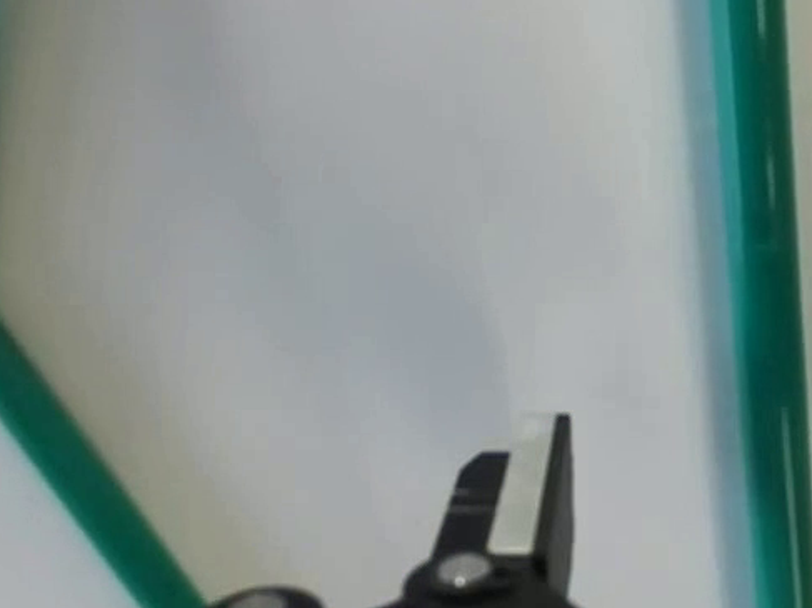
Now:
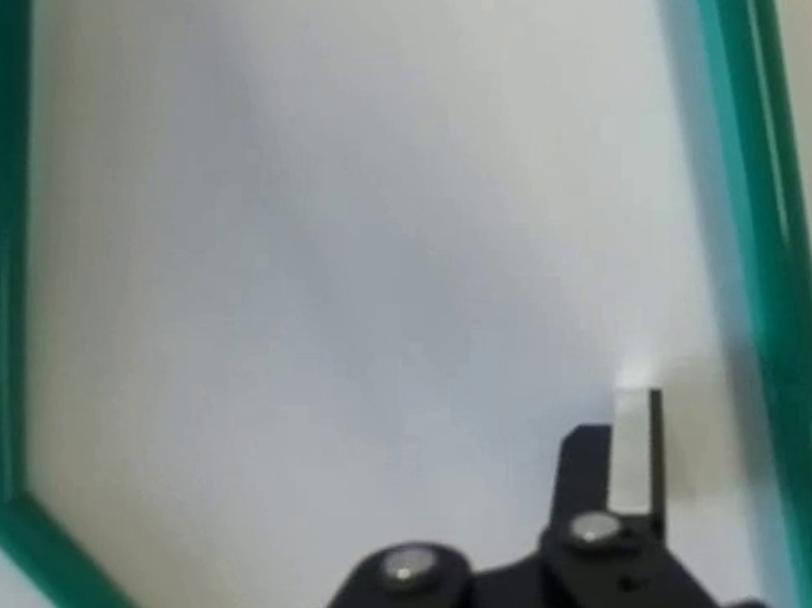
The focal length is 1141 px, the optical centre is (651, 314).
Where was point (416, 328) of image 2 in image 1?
[379, 148]
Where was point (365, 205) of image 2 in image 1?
[338, 11]
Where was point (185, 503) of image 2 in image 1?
[132, 314]
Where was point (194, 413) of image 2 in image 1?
[148, 219]
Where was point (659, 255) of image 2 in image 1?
[633, 92]
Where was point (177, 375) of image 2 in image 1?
[135, 176]
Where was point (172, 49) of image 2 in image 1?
out of view
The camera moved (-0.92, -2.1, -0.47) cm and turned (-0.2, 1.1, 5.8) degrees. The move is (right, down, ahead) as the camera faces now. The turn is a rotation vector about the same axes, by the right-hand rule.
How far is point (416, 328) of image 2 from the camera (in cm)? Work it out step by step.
In image 1: (379, 148)
Lens distortion: small
Corrected for the turn = (379, 148) rotated by (0.2, -1.1, -5.8) degrees = (340, 173)
Shift in y = 173 - 328 = -155 px
Pixels from centre = 173 - 314 = -141 px
Depth = (focal length * move down - pixels from centre * move ahead) / shift = (1141 * (-2.1) - (-141) * (-0.47)) / (-155) = (-2396.1 - 66.27) / (-155) = -2462.37 / (-155) = 15.9 cm
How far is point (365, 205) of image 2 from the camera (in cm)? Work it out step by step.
In image 1: (338, 11)
Lens distortion: small
Corrected for the turn = (338, 11) rotated by (0.2, -1.1, -5.8) degrees = (285, 40)
Shift in y = 40 - 205 = -165 px
Pixels from centre = 40 - 314 = -274 px
Depth = (focal length * move down - pixels from centre * move ahead) / shift = (1141 * (-2.1) - (-274) * (-0.47)) / (-165) = (-2396.1 - 128.78) / (-165) = -2524.88 / (-165) = 15.3 cm
